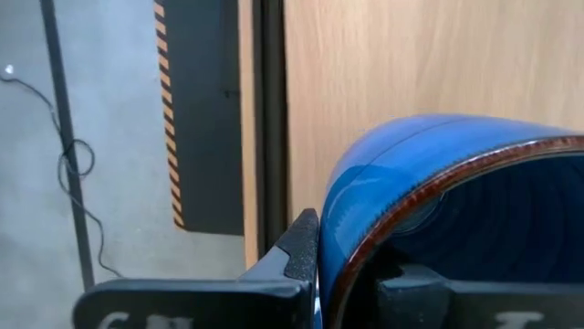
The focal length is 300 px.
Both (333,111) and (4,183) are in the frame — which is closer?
(333,111)

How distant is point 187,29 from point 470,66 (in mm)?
1016

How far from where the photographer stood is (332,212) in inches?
3.72

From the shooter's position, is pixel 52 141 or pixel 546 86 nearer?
pixel 546 86

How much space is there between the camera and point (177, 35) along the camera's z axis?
0.989 metres

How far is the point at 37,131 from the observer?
4.475 feet

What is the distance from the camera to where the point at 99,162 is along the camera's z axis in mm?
1302

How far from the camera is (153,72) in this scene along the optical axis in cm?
118.0

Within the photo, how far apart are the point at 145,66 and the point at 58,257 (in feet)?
3.440

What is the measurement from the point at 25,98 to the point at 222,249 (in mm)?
1167

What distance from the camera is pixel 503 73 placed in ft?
0.501

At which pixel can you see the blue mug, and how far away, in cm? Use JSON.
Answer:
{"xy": [401, 174], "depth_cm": 7.5}

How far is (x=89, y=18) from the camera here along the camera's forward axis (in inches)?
48.09

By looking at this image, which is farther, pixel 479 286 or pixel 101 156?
pixel 101 156

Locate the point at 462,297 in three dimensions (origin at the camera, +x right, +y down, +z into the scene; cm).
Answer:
(2.0, 1.5, 3.5)

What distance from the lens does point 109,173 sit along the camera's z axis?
129.5 cm

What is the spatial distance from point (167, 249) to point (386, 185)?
54.06 inches

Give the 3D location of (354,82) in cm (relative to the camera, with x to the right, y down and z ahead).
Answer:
(3.4, -4.9, 17.0)
